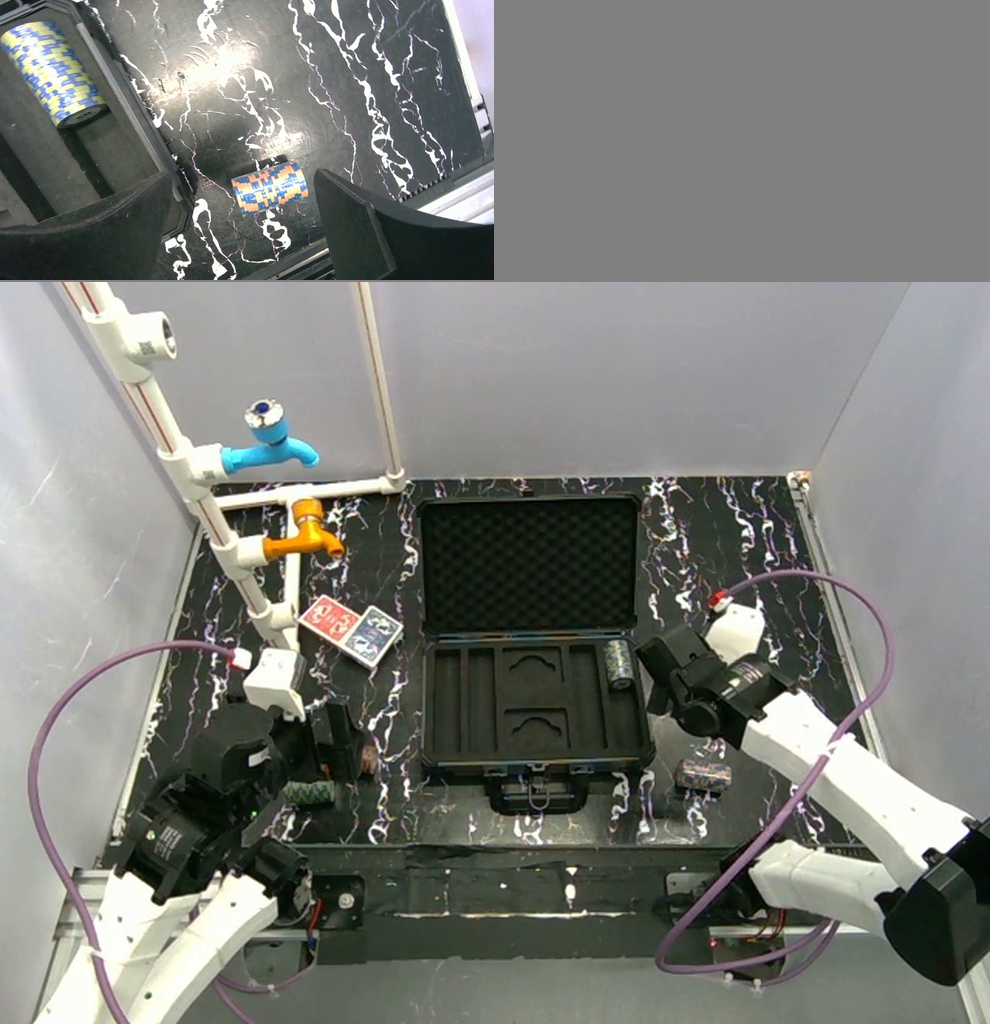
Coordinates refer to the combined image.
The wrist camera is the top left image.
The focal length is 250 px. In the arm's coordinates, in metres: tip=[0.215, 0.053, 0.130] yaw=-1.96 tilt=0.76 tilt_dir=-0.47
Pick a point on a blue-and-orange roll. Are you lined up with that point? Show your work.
Blue-and-orange roll: at (270, 187)
Going straight down, the gripper lands at: (234, 147)
Error right in the image: about 0.030 m
Error up in the image: about -0.034 m
Image right, in the arm's axes = (cos(yaw), sin(yaw)) = (cos(-1.96), sin(-1.96)) = (-0.379, -0.925)
Image up, in the arm's axes = (-sin(yaw), cos(yaw)) = (0.925, -0.379)
Move = error right * image right + error up * image up = 0.030 * (-0.379, -0.925) + (-0.034) * (0.925, -0.379) = (-0.043, -0.015) m
Target = tip + move = (0.215, 0.053) + (-0.043, -0.015) = (0.172, 0.038) m
Length of the move = sqrt((-0.043)^2 + (-0.015)^2) = 0.046 m
Lined up (within 0.02 m)? 0.046 >= 0.02, so no
